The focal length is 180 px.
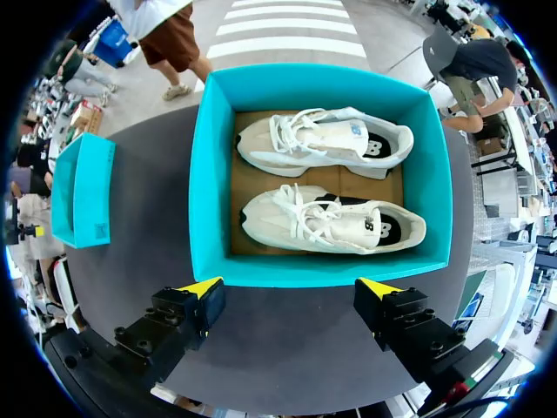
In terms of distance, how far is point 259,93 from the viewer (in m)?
0.266

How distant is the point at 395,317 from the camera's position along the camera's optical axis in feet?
0.203

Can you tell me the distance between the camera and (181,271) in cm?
33.8

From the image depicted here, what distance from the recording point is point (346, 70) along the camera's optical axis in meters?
0.199

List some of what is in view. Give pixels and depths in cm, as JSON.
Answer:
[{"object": "shoebox", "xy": [211, 200], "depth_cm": 24.5}]

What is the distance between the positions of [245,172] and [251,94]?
148 mm

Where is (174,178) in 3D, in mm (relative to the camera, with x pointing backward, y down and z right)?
(-334, -78, -251)

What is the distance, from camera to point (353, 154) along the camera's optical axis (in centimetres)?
22.0

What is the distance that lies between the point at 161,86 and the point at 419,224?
2055 mm

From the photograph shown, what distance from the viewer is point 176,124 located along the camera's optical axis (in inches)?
13.07

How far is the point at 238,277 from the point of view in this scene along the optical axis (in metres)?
0.210

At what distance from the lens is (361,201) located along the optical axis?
0.251 m

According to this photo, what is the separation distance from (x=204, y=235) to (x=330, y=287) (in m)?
0.255

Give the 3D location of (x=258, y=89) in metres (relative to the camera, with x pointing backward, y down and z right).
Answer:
(-0.254, -0.210, -0.054)

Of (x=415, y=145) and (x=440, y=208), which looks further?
(x=415, y=145)

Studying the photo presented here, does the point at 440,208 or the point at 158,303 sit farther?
the point at 440,208

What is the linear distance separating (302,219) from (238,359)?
399 millimetres

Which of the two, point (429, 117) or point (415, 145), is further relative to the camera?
point (415, 145)
